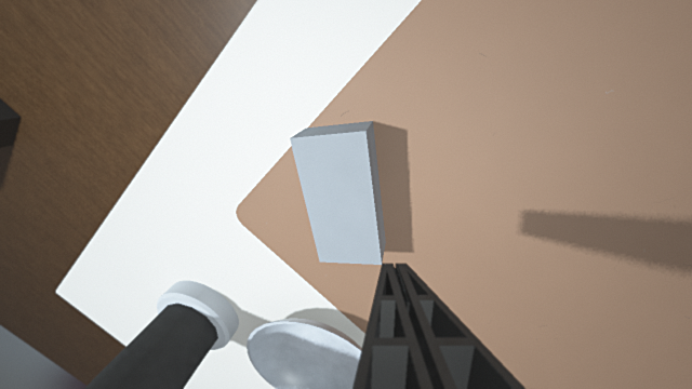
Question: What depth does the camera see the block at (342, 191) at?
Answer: approx. 0.166 metres

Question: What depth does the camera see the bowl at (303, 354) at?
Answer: approx. 0.297 metres

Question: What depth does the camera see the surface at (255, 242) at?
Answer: approx. 0.242 metres

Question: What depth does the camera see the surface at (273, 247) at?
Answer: approx. 0.239 metres

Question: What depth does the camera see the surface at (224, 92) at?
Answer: approx. 0.183 metres

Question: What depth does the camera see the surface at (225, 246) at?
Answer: approx. 0.254 metres

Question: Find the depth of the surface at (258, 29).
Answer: approx. 0.160 metres

